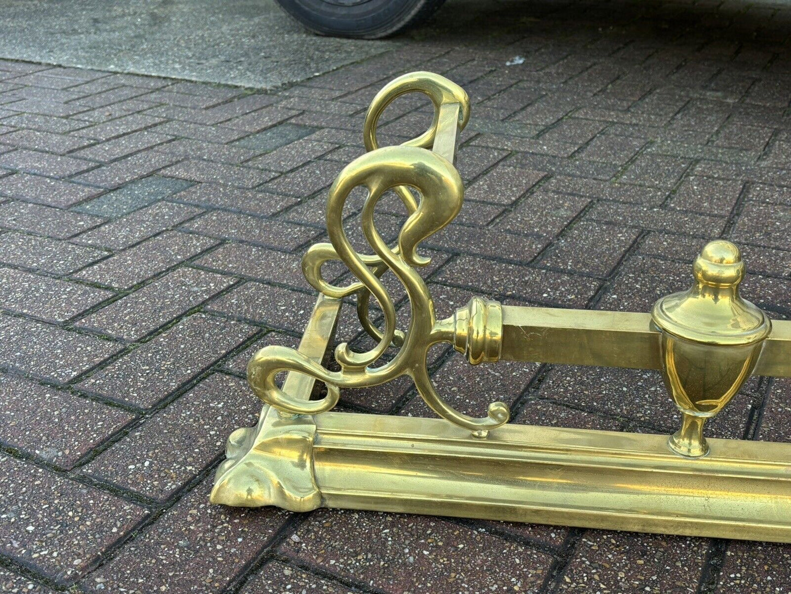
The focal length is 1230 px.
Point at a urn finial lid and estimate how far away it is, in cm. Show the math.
Position in the image: (712, 302)
Edges: (695, 341), (738, 249)
Span in pixels = √((738 - 695)² + (341 - 249)²) = 102 px
Physical span ≈ 6.4 cm
Depth = focal length × physical span / span in pixels = 1230 × 6.4 / 102 = 77.2 cm
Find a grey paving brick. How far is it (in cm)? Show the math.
Position in the image: (167, 359)
Edges: (88, 391), (252, 326)
Span in pixels = √((252 - 88)² + (391 - 326)²) = 176 px
Physical span ≈ 14.8 cm
Depth = focal length × physical span / span in pixels = 1230 × 14.8 / 176 = 103.4 cm
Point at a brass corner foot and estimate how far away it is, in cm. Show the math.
Position in the image: (270, 465)
Edges: (211, 502), (315, 433)
Span in pixels = √((315 - 211)² + (502 - 433)²) = 125 px
Physical span ≈ 8.6 cm
Depth = focal length × physical span / span in pixels = 1230 × 8.6 / 125 = 84.6 cm
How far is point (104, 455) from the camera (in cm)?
90.8
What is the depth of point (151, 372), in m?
1.011
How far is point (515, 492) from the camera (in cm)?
83.9
